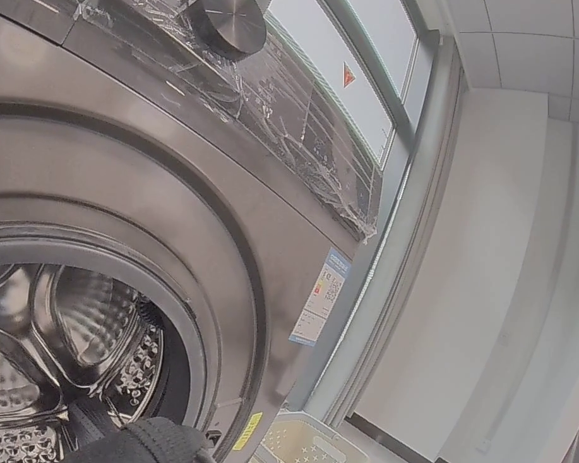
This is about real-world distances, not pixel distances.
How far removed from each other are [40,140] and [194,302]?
0.167 metres

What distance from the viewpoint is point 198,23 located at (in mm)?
187

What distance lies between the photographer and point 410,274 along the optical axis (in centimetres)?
228.8

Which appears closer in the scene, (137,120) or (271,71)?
(137,120)

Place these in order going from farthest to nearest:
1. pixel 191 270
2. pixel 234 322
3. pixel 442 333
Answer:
pixel 442 333 → pixel 234 322 → pixel 191 270

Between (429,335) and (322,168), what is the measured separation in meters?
2.241

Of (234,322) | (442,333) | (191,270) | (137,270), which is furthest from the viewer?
(442,333)

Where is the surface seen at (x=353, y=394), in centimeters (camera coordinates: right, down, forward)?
(48.6, 107.0, 213.9)

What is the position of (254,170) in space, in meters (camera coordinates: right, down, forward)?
(-0.026, -0.047, 0.256)

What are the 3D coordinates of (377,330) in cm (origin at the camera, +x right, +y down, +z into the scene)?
(59.4, 61.7, 214.2)

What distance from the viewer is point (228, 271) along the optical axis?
0.896 feet

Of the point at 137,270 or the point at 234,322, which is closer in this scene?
the point at 137,270

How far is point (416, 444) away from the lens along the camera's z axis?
78.68 inches

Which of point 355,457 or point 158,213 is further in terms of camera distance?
point 355,457

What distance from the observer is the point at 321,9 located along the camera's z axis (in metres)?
1.408

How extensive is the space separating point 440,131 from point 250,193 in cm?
248.0

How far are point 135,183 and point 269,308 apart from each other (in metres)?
0.176

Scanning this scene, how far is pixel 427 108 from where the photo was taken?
2.448 meters

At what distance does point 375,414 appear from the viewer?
2177 millimetres

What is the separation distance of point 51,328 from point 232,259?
0.353 metres

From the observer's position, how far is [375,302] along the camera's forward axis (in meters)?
2.137

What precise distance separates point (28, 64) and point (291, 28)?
140.0cm

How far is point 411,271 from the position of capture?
90.30 inches
